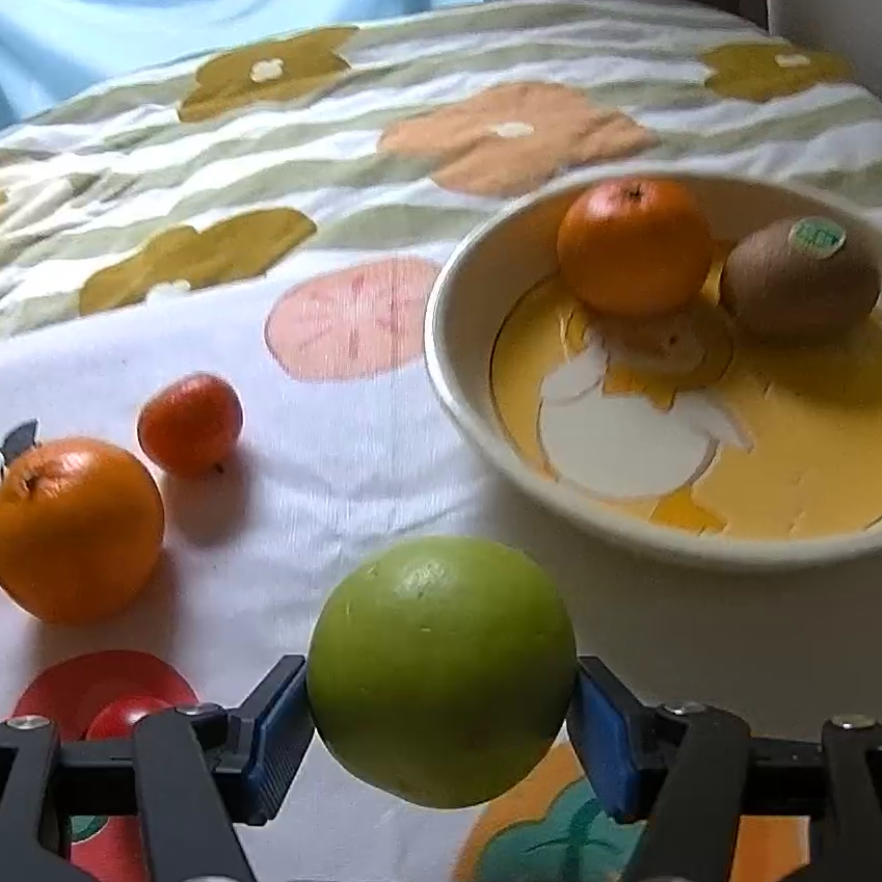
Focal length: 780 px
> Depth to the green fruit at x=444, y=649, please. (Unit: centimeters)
~11.6 cm
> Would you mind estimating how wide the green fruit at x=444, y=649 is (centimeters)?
~4.4 cm
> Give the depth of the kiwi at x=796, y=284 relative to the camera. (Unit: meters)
~0.243 m
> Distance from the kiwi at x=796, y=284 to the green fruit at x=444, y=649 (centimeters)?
~20.2 cm
